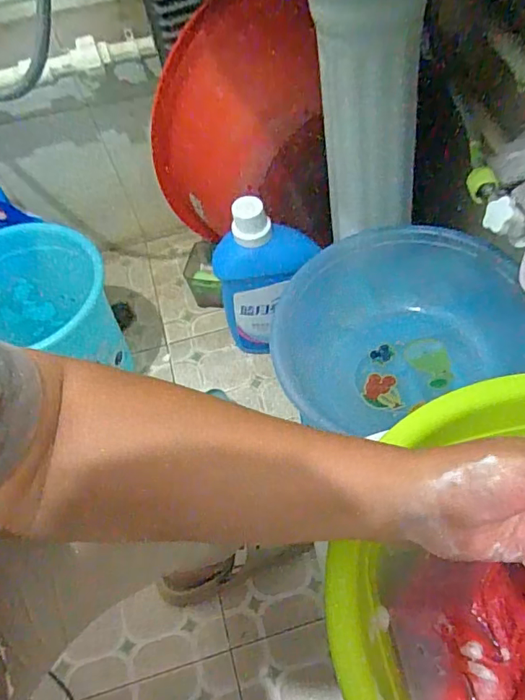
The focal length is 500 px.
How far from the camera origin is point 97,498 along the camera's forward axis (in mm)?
288

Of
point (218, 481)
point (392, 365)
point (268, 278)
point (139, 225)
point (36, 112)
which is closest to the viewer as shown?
point (218, 481)

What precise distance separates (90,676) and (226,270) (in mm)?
668

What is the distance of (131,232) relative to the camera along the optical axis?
1.171 metres

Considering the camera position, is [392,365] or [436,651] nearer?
[436,651]

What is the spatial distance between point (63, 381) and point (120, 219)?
0.915m

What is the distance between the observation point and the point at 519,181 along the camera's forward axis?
0.548 metres

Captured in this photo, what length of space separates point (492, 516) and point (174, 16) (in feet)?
2.809

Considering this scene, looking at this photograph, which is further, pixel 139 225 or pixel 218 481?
pixel 139 225

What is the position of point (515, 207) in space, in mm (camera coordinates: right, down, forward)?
(268, -142, 524)

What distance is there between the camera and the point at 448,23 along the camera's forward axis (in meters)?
0.619

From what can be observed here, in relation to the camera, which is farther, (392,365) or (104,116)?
(104,116)

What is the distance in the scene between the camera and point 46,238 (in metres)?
0.910

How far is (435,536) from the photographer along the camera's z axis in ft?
0.842

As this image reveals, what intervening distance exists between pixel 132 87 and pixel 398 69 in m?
0.489

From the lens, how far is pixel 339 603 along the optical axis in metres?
0.296

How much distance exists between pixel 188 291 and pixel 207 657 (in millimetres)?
724

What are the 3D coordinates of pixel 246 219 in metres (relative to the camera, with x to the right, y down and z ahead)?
(-0.015, -0.180, 0.800)

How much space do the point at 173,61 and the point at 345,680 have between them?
872 millimetres

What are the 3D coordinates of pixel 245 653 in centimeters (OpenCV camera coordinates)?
(-2.7, 45.7, 67.8)

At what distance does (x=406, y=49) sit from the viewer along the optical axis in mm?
658

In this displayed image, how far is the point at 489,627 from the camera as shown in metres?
0.320

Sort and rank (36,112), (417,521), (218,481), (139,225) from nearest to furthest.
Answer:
(417,521) < (218,481) < (36,112) < (139,225)
